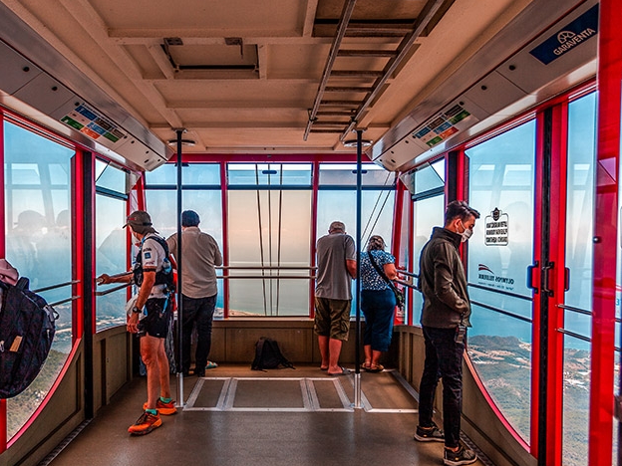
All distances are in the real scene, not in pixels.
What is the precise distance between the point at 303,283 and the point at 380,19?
153 inches

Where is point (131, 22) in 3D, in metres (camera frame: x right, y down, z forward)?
(-0.84, -0.98, 2.08)

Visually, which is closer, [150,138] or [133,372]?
[150,138]

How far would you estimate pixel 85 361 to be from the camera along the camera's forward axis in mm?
3517

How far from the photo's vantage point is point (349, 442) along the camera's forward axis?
3290 millimetres

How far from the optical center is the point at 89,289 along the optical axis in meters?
3.59

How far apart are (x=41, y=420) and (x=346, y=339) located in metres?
3.03

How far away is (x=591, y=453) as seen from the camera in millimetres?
947

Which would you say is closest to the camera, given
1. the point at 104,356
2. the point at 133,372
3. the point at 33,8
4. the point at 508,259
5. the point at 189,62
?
the point at 33,8

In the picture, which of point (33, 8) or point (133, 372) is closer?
point (33, 8)

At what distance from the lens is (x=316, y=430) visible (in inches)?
137

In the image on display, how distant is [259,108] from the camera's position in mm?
3486

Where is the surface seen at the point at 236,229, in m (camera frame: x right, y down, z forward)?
(-0.96, -0.04, 5.70)

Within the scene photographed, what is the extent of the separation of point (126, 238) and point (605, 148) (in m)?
4.83

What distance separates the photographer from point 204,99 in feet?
10.8

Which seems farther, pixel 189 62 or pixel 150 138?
pixel 150 138

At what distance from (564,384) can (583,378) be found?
11 centimetres

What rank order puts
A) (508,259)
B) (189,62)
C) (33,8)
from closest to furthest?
(33,8) < (189,62) < (508,259)

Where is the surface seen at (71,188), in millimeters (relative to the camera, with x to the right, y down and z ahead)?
(-1938, -359, 3497)

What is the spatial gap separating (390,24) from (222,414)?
10.2ft

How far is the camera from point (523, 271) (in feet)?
9.79

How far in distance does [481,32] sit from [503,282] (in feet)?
5.34

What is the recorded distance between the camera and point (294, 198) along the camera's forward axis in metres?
5.86
